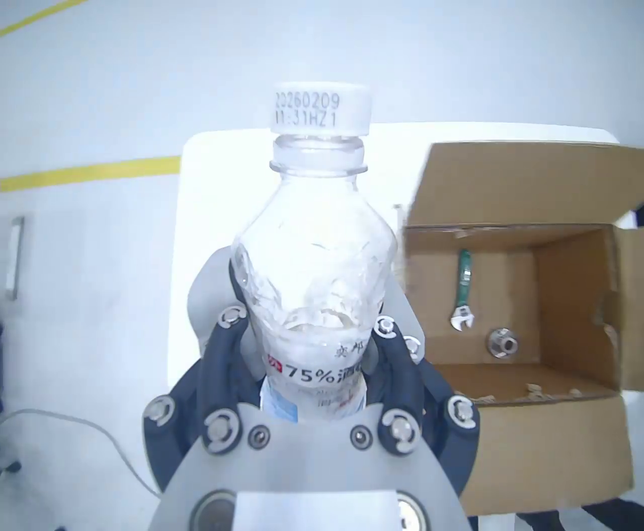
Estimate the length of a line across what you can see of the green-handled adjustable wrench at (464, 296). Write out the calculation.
Physical span: about 14.7 cm
Edges: (460, 330), (470, 254)
Apparent span = sqrt((470 - 460)^2 + (330 - 254)^2) = 77 px
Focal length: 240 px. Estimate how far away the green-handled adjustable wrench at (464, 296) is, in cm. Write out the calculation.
Depth = focal length * physical span / apparent span = 240 * 14.7 / 77 = 45.8 cm
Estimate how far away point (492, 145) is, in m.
0.213
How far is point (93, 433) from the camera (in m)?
1.073
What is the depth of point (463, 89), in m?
1.116
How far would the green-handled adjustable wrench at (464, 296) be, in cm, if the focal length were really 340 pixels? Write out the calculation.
Depth = focal length * physical span / apparent span = 340 * 14.7 / 77 = 64.9 cm
